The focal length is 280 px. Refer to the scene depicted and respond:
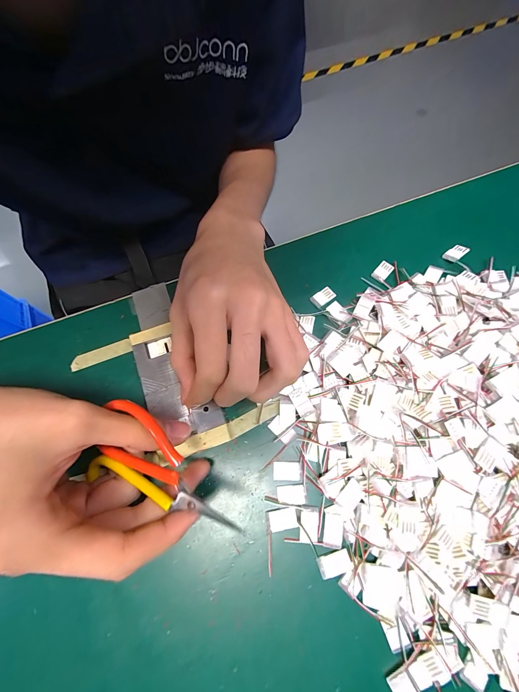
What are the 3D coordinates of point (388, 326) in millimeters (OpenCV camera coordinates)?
(96, -14, 205)

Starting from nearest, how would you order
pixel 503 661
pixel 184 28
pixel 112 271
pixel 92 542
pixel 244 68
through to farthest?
pixel 92 542 < pixel 503 661 < pixel 184 28 < pixel 244 68 < pixel 112 271

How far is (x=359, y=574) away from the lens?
17.0 cm

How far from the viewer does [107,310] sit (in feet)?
0.761

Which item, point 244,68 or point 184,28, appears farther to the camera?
point 244,68

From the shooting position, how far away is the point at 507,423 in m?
0.173

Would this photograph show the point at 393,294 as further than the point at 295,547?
Yes

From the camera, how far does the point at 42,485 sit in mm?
129

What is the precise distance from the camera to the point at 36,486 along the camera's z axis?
0.127m

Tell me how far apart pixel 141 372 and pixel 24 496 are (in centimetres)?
9.7

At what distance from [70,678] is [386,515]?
206 mm

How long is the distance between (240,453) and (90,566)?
0.320 feet

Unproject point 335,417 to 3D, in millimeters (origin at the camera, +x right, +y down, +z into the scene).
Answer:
(52, 48, 188)

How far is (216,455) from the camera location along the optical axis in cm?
19.4

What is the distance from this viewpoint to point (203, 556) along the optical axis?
17.7 cm

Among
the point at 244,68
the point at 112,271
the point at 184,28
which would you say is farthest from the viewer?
the point at 112,271

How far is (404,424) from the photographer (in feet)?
0.578

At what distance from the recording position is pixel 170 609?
0.168 metres

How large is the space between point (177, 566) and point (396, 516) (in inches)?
5.51

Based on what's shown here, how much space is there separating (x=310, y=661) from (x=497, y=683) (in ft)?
0.336

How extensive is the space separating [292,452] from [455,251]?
217 mm

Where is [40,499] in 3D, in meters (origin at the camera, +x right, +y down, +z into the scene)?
(-0.099, 0.069, 0.125)

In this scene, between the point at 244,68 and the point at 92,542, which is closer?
the point at 92,542
